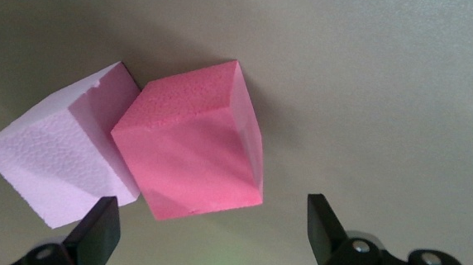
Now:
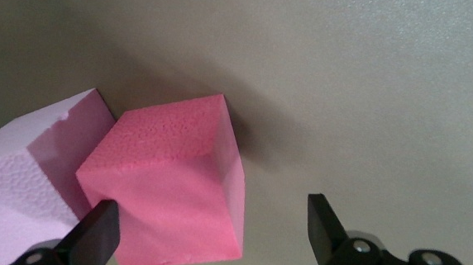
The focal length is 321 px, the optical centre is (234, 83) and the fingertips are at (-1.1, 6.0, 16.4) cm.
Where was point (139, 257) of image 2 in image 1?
[170, 207]
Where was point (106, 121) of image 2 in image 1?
[132, 92]
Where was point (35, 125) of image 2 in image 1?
[71, 93]
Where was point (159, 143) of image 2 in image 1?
[182, 103]
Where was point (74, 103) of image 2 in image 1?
[103, 74]
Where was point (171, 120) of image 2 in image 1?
[191, 84]
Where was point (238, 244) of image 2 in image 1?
[259, 192]
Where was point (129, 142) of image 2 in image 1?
[155, 105]
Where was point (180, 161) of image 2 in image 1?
[202, 115]
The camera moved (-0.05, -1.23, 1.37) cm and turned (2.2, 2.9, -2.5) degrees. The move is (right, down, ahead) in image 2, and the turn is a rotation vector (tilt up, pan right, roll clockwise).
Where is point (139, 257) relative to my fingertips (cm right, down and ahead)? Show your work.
In image 1: (170, 207)
Lens distortion: small
Corrected for the turn = (170, 207) rotated by (-2.2, -2.9, 2.5) degrees = (146, 220)
Shift in y = 220 - 257 = -37 px
Pixels from centre = 220 - 83 = 137 px
Depth = (focal length * move down - pixels from centre * move ahead) / shift = (321 * (-1.23) - 137 * 1.37) / (-37) = (-394.83 - 187.69) / (-37) = -582.52 / (-37) = 15.7 cm
Right of the camera: about -4.8 cm
Down from the camera: about 8.6 cm
Offset = (right, down, depth) - fingertips = (-4.8, 8.6, 15.7) - (-1.1, 6.0, 16.4) = (-3.7, 2.6, -0.7) cm
Between the fingers? no
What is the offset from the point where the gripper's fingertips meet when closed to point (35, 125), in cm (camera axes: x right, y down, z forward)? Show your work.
In image 1: (71, 93)
Lens distortion: small
Corrected for the turn = (71, 93) rotated by (-2.2, -2.9, 2.5) degrees = (49, 98)
Shift in y = 98 - 125 = -27 px
Pixels from centre = 98 - 83 = 15 px
Depth = (focal length * move down - pixels from centre * move ahead) / shift = (321 * (-1.23) - 15 * 1.37) / (-27) = (-394.83 - 20.55) / (-27) = -415.38 / (-27) = 15.4 cm
Right of the camera: about -9.7 cm
Down from the camera: about 2.0 cm
Offset = (right, down, depth) - fingertips = (-9.7, 2.0, 15.4) - (-1.1, 6.0, 16.4) = (-8.6, -4.0, -1.0) cm
Between the fingers? no
